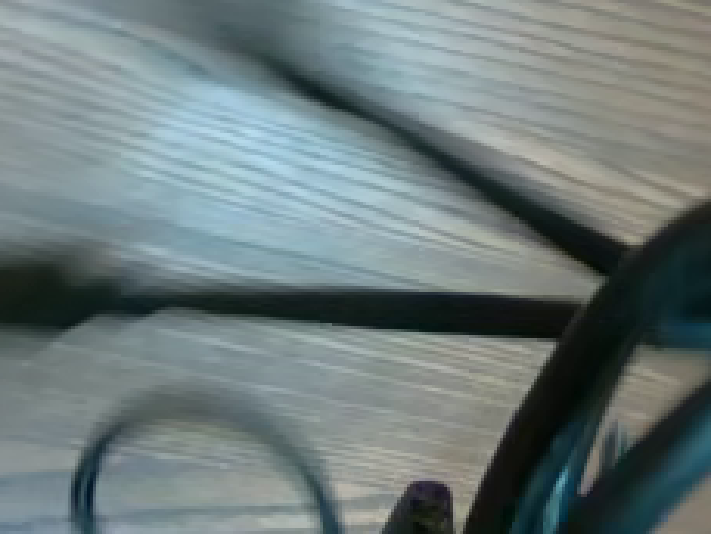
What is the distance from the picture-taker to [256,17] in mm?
413

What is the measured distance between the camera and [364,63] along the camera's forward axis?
42.4 cm

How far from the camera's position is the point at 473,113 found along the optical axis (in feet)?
1.434

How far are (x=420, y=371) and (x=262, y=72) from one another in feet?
0.464

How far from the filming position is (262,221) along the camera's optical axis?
0.419 m

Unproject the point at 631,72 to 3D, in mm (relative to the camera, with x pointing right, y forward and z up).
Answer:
(129, 454, 91)

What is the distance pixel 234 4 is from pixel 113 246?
106 millimetres

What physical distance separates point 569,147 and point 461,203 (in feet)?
0.191

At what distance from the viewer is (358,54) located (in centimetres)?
42.3

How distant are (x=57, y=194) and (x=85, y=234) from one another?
18 mm

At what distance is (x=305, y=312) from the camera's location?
427 mm

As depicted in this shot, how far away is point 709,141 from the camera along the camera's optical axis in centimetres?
46.6

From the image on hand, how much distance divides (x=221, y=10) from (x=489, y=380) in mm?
192

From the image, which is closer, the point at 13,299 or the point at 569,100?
the point at 13,299

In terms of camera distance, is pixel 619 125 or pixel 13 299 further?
pixel 619 125

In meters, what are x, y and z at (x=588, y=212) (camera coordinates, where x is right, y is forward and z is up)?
(0.107, 0.453, 0.025)

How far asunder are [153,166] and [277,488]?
13.9cm

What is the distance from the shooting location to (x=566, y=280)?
453 millimetres

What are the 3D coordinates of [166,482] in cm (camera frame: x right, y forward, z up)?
(-7.1, 41.8, -8.3)

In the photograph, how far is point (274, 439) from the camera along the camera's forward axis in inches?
16.82
